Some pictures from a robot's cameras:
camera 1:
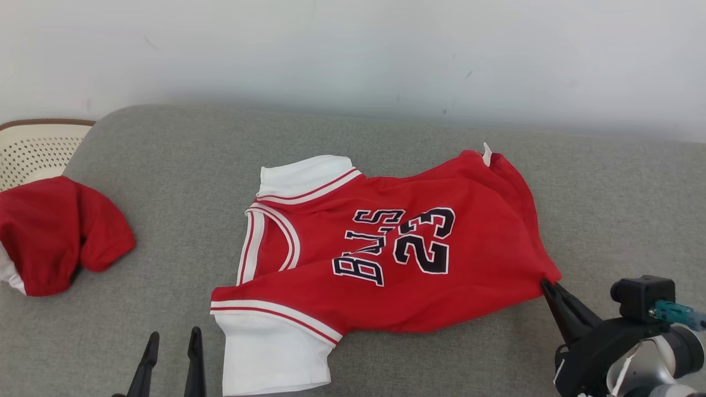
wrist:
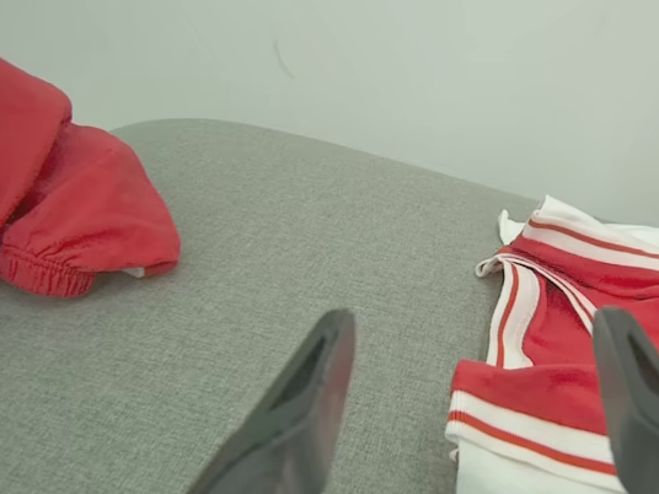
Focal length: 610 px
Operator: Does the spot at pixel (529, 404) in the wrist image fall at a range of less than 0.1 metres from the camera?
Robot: No.
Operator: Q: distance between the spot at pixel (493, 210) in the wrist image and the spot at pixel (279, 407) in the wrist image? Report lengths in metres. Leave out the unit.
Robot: 0.352
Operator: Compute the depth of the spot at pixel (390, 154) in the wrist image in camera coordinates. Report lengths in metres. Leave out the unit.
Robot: 0.636
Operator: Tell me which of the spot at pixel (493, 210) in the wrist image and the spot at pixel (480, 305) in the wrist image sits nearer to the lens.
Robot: spot at pixel (480, 305) in the wrist image
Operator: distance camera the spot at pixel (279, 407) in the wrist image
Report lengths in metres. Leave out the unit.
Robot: 0.087
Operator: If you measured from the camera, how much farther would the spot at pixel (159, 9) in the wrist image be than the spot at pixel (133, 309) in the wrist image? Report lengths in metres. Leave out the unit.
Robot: 0.380
